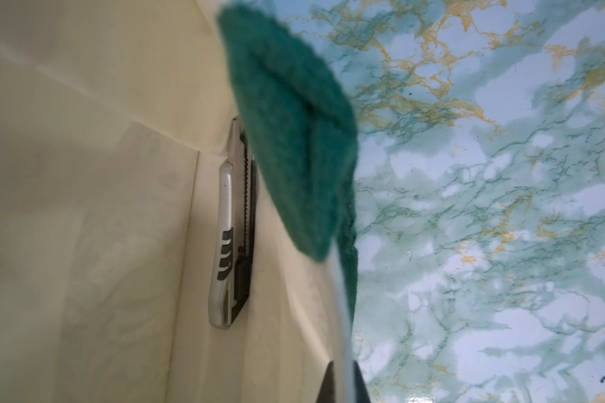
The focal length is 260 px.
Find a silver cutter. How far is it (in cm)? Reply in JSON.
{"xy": [238, 170], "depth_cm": 20.4}
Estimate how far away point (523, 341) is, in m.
0.23
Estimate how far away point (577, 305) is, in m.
0.23
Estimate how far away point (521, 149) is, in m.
0.24
